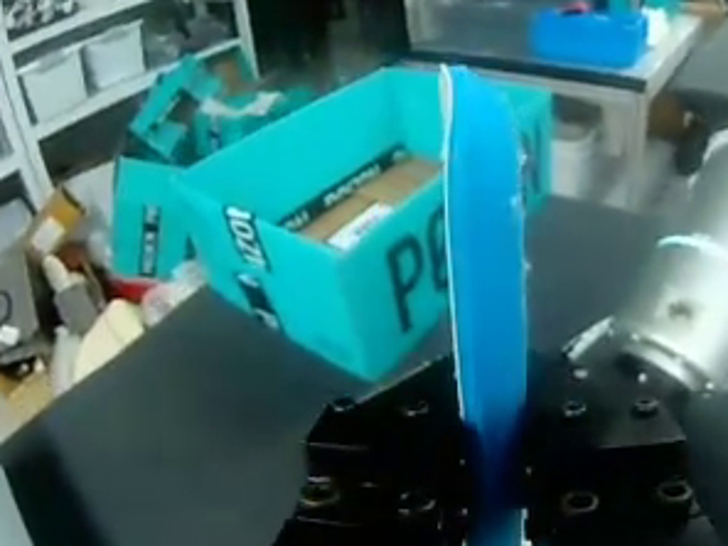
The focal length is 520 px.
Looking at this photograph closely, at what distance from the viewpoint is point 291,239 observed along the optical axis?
43.8 centimetres

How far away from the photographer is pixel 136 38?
208.7cm

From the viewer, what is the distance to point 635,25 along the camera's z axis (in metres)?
1.139

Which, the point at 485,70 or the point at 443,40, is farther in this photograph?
the point at 443,40

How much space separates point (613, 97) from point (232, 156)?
1.012 m

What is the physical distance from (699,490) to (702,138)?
0.998 meters

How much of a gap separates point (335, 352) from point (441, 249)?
0.148m

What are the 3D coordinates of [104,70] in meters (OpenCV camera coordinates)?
(-1.235, -0.824, 2.036)

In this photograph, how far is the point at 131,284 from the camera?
174.0 centimetres

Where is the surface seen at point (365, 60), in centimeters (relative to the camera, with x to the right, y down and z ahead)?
(-3.5, -174.8, 408.1)

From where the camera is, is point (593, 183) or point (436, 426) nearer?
point (436, 426)

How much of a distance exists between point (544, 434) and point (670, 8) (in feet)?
6.730

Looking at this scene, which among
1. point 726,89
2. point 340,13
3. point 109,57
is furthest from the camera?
point 340,13

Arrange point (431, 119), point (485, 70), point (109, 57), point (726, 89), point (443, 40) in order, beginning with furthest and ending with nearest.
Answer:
point (109, 57) > point (443, 40) > point (485, 70) > point (726, 89) > point (431, 119)

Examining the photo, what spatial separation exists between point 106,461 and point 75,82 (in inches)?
79.03

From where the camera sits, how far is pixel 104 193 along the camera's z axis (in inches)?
86.99

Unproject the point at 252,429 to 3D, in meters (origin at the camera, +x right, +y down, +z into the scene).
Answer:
(-0.113, 0.153, 0.485)

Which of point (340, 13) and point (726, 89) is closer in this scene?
point (726, 89)

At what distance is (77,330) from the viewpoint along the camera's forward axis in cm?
159.0

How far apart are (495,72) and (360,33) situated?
10.255ft

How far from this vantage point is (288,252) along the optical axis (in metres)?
0.451

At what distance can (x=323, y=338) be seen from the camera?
51.0cm

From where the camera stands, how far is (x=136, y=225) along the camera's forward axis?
1.669 metres
